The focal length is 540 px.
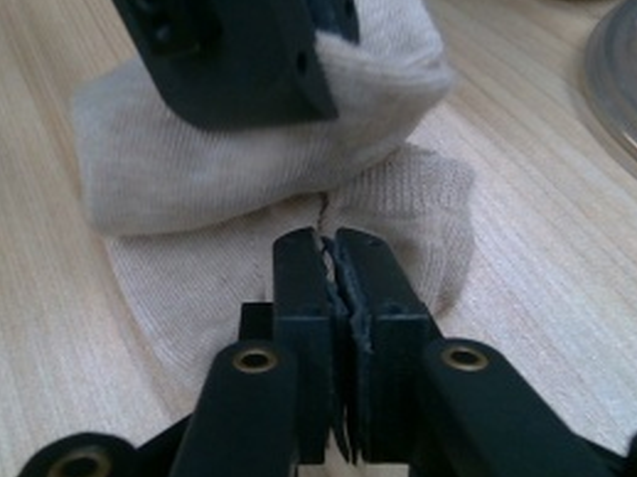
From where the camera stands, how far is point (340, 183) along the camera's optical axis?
9.8 cm

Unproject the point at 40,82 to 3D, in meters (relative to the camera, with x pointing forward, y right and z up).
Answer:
(0.156, -0.085, 0.048)

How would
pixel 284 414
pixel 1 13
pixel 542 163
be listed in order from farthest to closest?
1. pixel 1 13
2. pixel 542 163
3. pixel 284 414

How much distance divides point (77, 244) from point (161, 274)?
0.035m

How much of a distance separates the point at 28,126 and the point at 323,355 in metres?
0.128

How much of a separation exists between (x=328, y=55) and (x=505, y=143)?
0.078 m

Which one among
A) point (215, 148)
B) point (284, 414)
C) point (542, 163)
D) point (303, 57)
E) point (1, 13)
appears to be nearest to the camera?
point (284, 414)

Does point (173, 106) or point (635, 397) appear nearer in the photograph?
point (173, 106)

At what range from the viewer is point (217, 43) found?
6.9 cm

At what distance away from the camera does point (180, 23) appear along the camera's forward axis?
0.067 m

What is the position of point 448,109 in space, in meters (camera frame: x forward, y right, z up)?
(0.144, 0.034, 0.034)

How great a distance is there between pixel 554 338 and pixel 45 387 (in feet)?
0.357

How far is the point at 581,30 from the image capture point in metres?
0.156

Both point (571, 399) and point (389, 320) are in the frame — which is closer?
point (389, 320)

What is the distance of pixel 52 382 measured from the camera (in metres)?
0.113

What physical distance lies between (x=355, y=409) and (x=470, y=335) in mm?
56

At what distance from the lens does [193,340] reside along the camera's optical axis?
0.340 ft

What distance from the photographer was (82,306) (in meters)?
0.121

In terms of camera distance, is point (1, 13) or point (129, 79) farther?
point (1, 13)

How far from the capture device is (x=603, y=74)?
0.141 m

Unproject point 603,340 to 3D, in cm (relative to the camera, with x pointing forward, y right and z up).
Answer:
(11.4, 5.8, -2.1)

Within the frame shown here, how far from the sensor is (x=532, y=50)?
153 millimetres

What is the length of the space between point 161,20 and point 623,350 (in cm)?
10.6
